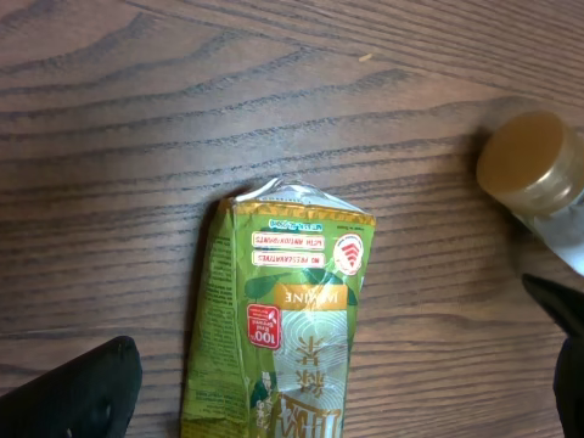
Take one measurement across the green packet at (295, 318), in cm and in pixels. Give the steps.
True size ≈ 5.8 cm
Edges: (197, 303), (354, 328)
Size in the image = √((354 - 197)² + (328 - 303)²) = 159 px
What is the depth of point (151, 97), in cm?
15.2
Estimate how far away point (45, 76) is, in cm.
13.8
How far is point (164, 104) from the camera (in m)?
0.154
